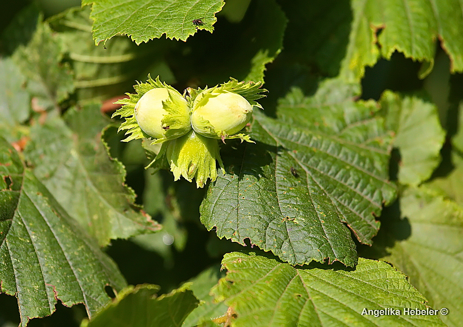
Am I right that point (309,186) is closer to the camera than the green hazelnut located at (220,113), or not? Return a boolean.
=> false
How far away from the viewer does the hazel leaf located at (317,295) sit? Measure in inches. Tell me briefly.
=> 7.8 in.
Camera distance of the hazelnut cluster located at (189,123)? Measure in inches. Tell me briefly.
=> The camera is 7.7 in from the hazelnut cluster located at (189,123).
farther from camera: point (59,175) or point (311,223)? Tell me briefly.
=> My answer is point (59,175).
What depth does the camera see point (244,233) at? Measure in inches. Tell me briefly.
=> About 7.9 in.
